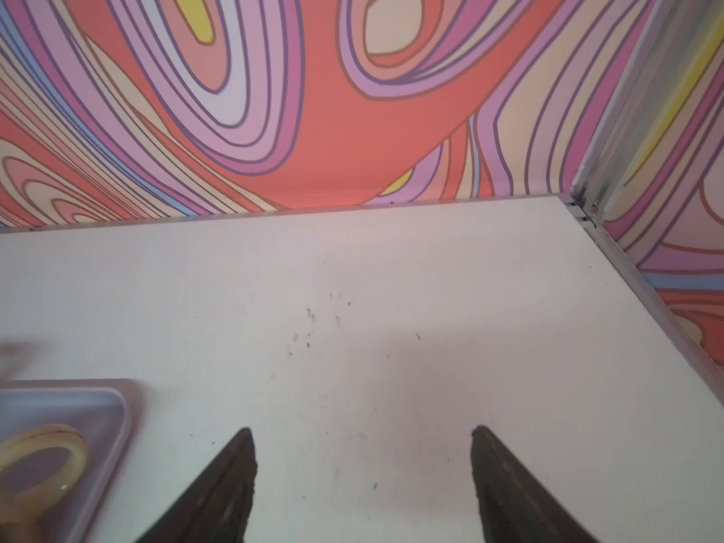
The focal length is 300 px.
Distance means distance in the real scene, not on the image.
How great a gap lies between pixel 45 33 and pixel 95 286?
0.247 m

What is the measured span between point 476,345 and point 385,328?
3.07 inches

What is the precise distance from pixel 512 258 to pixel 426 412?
18.4 centimetres

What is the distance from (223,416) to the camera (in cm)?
23.0

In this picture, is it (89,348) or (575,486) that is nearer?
(575,486)

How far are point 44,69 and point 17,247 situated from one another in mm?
215

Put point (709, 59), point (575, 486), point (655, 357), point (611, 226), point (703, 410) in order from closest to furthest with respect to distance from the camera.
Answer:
point (575, 486)
point (703, 410)
point (655, 357)
point (709, 59)
point (611, 226)

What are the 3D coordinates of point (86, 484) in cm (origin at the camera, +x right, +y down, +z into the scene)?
(-18.5, 13.4, 20.2)

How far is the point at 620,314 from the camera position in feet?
0.880

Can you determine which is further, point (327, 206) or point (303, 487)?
point (327, 206)

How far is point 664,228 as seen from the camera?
12.85 inches

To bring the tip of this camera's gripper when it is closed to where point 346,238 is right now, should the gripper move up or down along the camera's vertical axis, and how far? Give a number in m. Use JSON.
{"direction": "up", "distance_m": 0.086}

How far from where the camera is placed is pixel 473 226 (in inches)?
14.13

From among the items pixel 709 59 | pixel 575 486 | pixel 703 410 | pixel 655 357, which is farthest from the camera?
pixel 709 59

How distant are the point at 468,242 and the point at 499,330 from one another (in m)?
0.110

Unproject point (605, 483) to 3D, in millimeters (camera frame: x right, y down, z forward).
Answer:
(151, 123, 190)

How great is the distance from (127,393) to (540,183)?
50.7 centimetres

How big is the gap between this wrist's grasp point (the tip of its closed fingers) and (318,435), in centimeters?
14.0

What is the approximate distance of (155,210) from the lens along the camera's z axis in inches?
17.13

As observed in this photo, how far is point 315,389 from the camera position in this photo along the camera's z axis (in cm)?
24.0

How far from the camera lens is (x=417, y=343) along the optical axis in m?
0.262

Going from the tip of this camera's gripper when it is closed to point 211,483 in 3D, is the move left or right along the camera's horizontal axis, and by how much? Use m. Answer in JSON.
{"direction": "left", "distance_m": 0.033}

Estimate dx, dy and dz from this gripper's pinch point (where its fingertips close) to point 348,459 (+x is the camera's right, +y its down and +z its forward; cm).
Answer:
(-0.7, 7.0, 11.2)

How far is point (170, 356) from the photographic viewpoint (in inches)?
10.52

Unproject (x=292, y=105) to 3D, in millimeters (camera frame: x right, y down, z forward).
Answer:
(-81, -179, 349)

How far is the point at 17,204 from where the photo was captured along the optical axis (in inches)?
16.79

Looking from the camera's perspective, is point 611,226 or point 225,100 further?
point 611,226
